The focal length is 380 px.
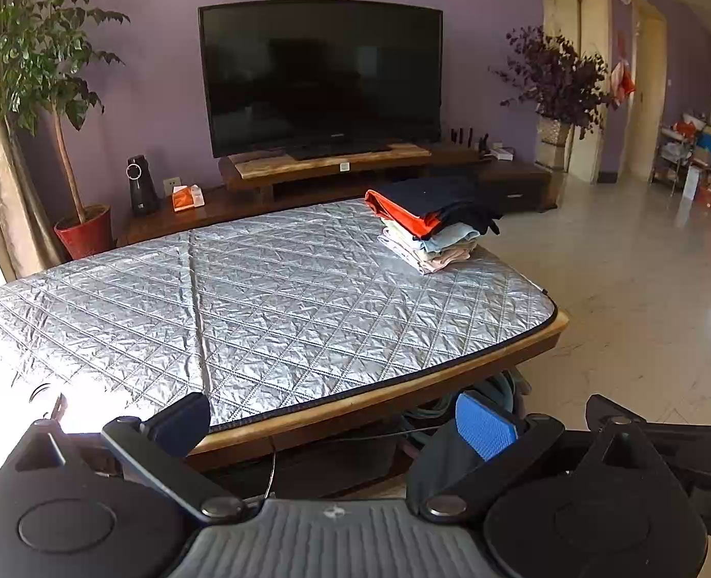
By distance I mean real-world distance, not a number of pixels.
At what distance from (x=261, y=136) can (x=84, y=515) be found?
158.9 cm

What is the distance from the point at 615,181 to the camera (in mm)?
3029

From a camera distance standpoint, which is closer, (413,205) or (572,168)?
(413,205)

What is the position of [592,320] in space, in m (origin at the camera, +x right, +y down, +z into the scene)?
(0.926, 0.110, 1.284)

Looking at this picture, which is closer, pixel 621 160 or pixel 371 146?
pixel 371 146

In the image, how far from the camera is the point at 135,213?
1.422 metres

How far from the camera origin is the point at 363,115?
1.590 metres

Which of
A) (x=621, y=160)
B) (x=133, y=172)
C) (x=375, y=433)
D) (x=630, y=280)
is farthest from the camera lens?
(x=621, y=160)

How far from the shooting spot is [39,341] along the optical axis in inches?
22.17

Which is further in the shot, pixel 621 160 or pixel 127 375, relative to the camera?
pixel 621 160

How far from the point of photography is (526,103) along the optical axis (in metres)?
2.156

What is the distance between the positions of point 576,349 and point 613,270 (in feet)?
2.518

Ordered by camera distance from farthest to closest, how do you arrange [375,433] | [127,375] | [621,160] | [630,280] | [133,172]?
1. [621,160]
2. [630,280]
3. [133,172]
4. [375,433]
5. [127,375]

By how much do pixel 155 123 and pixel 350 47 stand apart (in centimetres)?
93.2

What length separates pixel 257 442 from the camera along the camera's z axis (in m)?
0.464

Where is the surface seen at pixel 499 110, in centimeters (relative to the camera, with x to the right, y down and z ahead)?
(92.0, -113.3, 211.5)

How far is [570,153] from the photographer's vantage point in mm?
2910

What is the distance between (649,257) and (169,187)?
2626 mm

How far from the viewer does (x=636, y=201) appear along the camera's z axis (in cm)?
260.4

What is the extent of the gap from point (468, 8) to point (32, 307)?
94.51 inches

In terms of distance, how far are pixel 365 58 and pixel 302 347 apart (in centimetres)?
138.6

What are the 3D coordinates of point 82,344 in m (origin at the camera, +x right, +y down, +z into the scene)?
(-0.497, 0.097, 0.565)

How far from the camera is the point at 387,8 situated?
1.327 m
